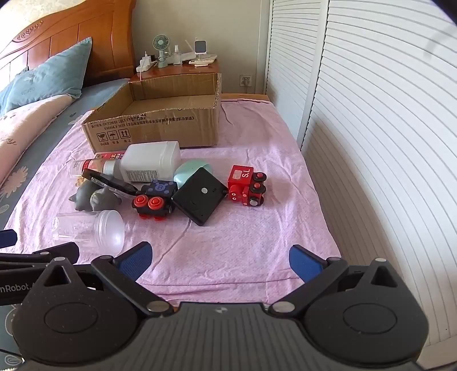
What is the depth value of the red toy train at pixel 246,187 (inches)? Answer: 10.6in
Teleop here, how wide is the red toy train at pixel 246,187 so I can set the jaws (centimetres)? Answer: 4.9cm
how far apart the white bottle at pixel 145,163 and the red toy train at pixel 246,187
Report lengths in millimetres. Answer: 146mm
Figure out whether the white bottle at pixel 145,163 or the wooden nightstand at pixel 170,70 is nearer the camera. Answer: the white bottle
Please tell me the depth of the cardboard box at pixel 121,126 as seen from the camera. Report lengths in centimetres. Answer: 32.4cm
